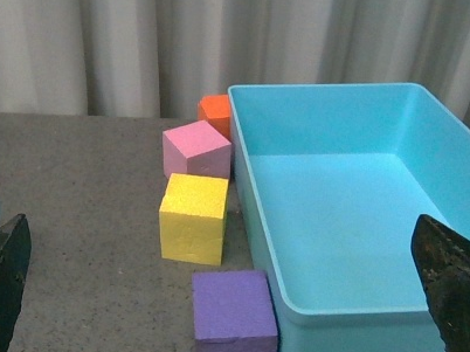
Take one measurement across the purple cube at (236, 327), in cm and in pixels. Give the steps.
True span: about 5.8 cm
Edges: (194, 330), (275, 326)
Apparent span = sqrt((275 - 194)^2 + (330 - 326)^2) = 81 px
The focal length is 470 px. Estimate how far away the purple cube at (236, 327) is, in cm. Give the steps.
Depth = focal length * true span / apparent span = 470 * 5.8 / 81 = 33.7 cm
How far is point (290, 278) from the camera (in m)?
0.435
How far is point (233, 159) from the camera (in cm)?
55.7
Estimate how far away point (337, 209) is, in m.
0.519
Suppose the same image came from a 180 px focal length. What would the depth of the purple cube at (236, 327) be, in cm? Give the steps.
Depth = focal length * true span / apparent span = 180 * 5.8 / 81 = 12.9 cm
